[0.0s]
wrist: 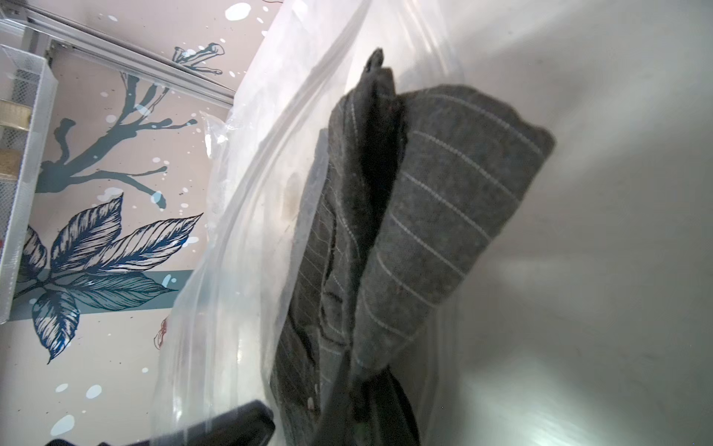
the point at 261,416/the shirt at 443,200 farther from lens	point at 261,416
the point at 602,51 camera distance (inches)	3.7
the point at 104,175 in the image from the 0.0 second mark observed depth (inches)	22.0
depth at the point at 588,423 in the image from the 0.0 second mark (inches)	3.5
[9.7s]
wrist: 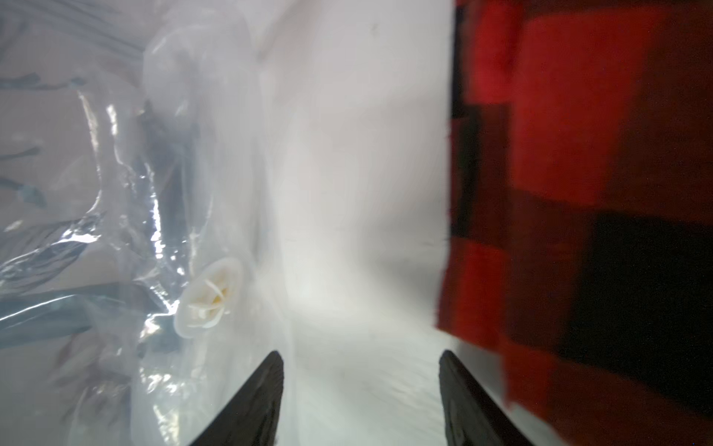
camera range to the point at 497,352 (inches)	3.5
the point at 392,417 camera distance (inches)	4.7
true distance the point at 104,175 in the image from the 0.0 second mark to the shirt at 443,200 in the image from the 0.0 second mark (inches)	30.4
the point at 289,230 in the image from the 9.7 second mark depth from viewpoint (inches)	6.7
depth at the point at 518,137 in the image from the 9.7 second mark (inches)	3.0
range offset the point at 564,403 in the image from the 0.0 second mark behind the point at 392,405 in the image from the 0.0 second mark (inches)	1.1
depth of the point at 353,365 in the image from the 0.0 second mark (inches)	3.0
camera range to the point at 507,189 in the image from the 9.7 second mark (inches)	3.3
